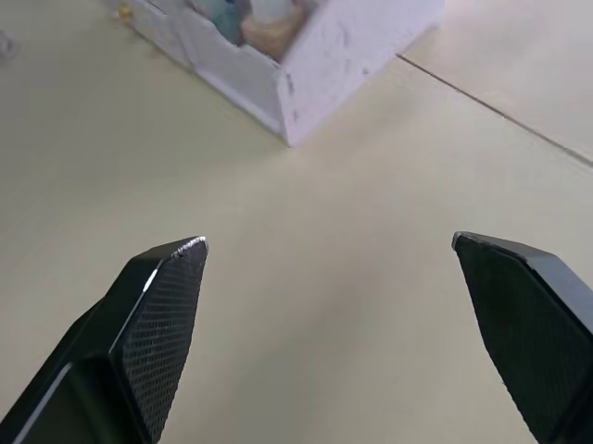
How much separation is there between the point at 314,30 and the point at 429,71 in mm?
130

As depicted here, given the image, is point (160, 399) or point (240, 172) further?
point (240, 172)

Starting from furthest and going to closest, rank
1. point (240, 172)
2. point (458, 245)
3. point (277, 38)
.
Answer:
point (240, 172), point (277, 38), point (458, 245)

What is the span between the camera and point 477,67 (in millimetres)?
289

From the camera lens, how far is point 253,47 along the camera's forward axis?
24.0 cm

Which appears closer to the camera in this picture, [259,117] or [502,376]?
[502,376]

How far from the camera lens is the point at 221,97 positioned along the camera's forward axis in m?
0.300

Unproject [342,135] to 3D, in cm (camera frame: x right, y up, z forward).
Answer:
(3.5, 6.2, 27.3)

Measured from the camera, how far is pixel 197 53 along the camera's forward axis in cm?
28.6

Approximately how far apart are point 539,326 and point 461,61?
28.6 centimetres

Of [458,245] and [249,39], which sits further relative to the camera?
[249,39]

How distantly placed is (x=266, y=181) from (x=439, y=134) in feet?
0.432

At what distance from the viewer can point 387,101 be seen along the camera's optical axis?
28.4 centimetres

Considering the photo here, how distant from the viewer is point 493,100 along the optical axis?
0.274m

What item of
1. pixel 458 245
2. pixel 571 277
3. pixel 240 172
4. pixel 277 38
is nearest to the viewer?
pixel 571 277

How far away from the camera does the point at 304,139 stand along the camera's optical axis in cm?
27.4

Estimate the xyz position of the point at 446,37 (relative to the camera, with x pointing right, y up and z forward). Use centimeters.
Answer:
(12.8, 15.5, 30.7)

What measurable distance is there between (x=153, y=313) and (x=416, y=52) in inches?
12.25

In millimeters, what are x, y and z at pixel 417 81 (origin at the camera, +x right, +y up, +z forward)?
(97, 109, 289)

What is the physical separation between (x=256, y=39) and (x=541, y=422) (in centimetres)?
23.8

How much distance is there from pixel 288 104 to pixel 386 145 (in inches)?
3.13

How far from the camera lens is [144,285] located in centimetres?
6.6

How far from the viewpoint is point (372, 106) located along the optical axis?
0.926 feet
